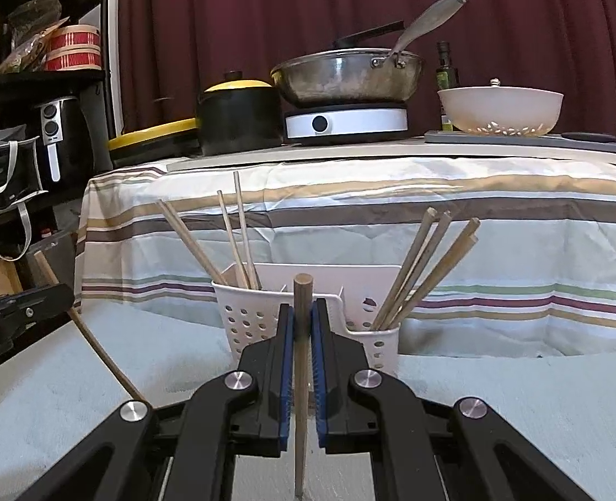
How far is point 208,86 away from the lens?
3.331 feet

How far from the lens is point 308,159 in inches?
22.70

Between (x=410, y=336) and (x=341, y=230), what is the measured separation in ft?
0.65

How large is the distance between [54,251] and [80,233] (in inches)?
4.91

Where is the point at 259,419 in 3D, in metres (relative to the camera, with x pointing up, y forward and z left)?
(-0.040, 0.072, 0.011)

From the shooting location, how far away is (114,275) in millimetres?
756

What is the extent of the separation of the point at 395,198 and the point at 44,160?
3.138ft

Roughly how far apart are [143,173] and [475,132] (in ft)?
2.29

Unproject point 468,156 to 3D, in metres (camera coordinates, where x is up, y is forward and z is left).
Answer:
(0.139, 0.457, -0.245)

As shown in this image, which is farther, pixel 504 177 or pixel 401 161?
pixel 401 161

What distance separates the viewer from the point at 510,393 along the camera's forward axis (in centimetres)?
30.3

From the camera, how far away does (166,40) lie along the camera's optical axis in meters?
0.99

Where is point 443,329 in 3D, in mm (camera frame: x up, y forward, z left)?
(-121, 475, -206)

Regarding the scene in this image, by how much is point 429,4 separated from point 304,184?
2.343ft

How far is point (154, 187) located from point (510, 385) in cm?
69.7

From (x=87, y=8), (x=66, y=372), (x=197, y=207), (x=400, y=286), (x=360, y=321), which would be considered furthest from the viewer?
(x=87, y=8)

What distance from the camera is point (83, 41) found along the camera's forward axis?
779 mm

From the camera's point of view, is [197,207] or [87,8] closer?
[197,207]

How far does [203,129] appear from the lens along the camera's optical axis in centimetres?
72.9

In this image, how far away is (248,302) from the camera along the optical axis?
31.9cm

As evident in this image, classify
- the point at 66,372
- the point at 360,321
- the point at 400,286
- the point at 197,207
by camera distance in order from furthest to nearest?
1. the point at 197,207
2. the point at 66,372
3. the point at 360,321
4. the point at 400,286

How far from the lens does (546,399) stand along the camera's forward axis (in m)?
0.28
